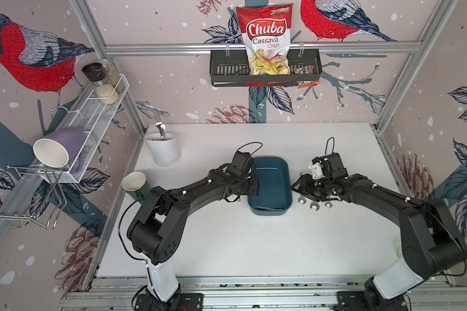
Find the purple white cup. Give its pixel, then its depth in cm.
(59, 148), 61.7 cm
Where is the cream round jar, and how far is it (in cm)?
(106, 94), 84.8 cm
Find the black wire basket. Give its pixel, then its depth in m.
(227, 67), 0.960 m
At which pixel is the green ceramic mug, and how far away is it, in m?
(134, 182), 0.958 m
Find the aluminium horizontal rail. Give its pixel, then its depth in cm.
(112, 49), 94.9 cm
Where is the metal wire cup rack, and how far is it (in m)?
(22, 194), 0.593 m
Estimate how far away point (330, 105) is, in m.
1.215
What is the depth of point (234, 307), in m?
0.759
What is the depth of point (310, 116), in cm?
124.3
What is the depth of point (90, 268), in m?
0.873
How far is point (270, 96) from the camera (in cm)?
117.2
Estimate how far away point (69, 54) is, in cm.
81.1
